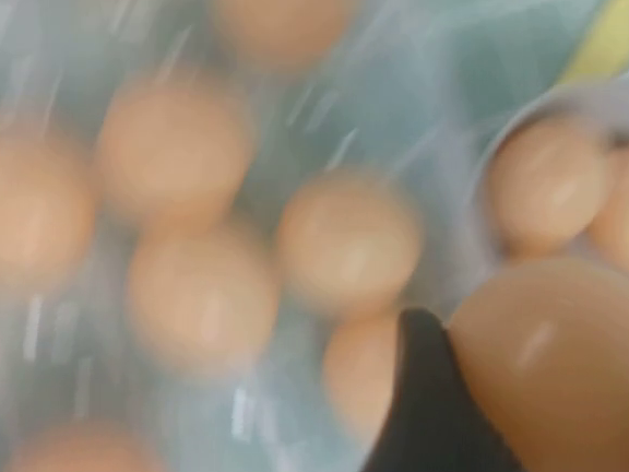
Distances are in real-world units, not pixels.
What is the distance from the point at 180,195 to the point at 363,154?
0.09 meters

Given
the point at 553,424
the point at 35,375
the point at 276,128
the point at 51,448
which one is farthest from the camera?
the point at 276,128

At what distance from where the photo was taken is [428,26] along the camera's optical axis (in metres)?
0.30

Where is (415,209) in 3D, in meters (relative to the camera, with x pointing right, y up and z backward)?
(0.041, 0.011, -0.268)

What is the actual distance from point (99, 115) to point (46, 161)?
0.04 metres

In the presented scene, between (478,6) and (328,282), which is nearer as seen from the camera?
(328,282)

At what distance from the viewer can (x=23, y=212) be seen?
0.698 ft

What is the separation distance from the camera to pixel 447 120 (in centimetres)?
29.2

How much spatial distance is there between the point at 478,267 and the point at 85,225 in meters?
0.15

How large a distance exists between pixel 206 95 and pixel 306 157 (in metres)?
0.06

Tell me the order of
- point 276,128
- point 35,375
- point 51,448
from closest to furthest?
point 51,448
point 35,375
point 276,128

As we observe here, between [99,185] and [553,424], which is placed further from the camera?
[99,185]

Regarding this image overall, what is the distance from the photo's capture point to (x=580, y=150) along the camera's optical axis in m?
0.25

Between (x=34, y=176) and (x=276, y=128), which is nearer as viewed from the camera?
(x=34, y=176)

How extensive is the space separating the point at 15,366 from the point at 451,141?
19.5cm

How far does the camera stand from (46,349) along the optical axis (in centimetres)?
23.7

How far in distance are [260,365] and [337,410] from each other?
0.04 meters

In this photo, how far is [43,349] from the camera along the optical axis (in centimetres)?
23.7

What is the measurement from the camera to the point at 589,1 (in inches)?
12.77

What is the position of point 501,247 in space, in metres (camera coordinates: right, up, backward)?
(0.072, -0.004, -0.257)

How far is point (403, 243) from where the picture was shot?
24.2cm

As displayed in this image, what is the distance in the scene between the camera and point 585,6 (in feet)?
1.06

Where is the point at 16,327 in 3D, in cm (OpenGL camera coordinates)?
(-10.6, -3.3, -23.6)
